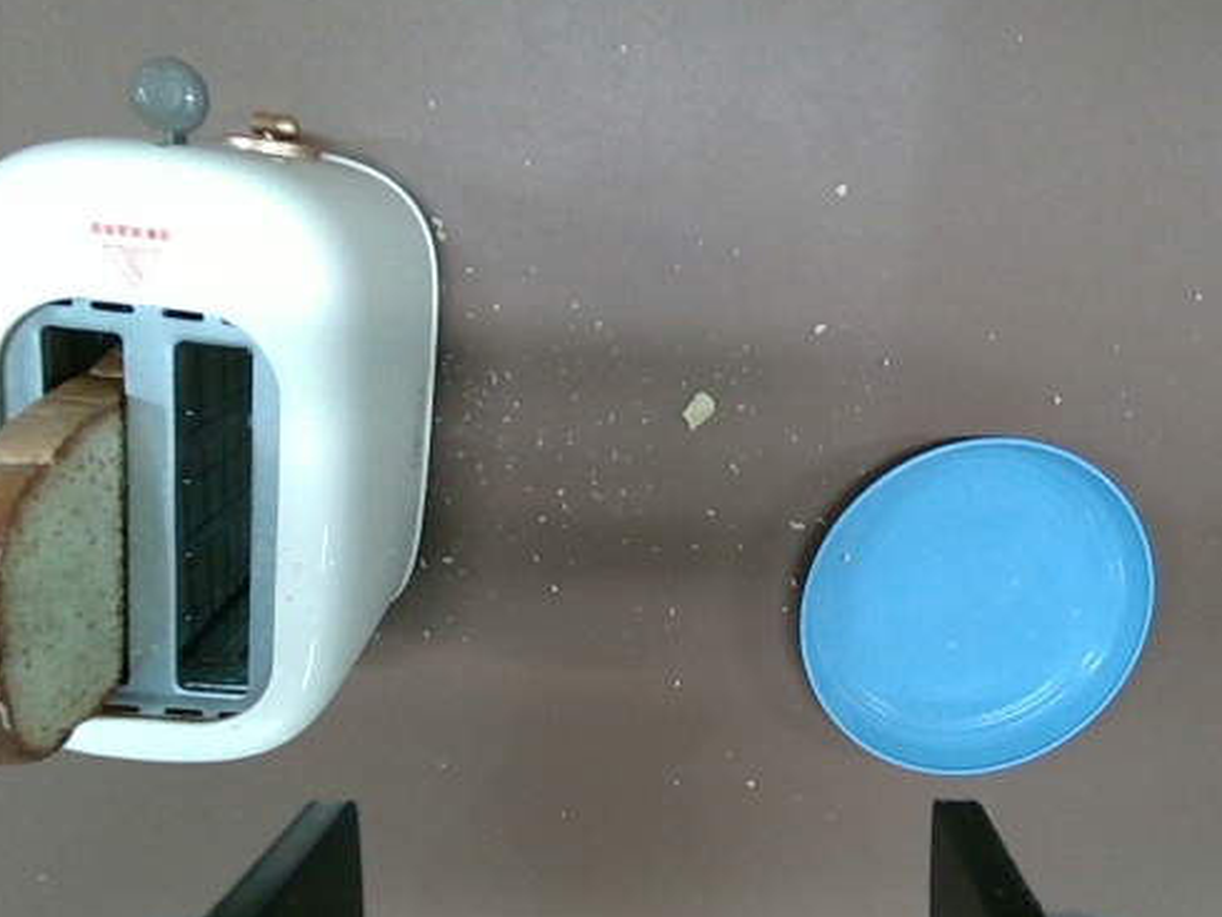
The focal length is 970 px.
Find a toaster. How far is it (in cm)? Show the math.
Location: (256, 271)
Opposite edges: (141, 757), (194, 72)
Apparent size = √((194 − 141)² + (757 − 72)²) = 687 px
Real size ≈ 24.2 cm
Depth = focal length × real size ÷ apparent size = 970 × 24.2 ÷ 687 = 34.2 cm
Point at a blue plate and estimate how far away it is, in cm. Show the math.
Location: (978, 595)
Opposite edges: (850, 734), (1106, 477)
Apparent size = √((1106 − 850)² + (734 − 477)²) = 363 px
Real size ≈ 19.8 cm
Depth = focal length × real size ÷ apparent size = 970 × 19.8 ÷ 363 = 52.9 cm
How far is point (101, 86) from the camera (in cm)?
43.6
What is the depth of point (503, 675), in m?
0.532
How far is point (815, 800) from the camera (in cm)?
57.2
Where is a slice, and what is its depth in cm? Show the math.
Location: (21, 545)
Opposite edges: (21, 416), (21, 760)
Apparent size = 760 − 416 = 344 px
Real size ≈ 10.3 cm
Depth = focal length × real size ÷ apparent size = 970 × 10.3 ÷ 344 = 29.0 cm
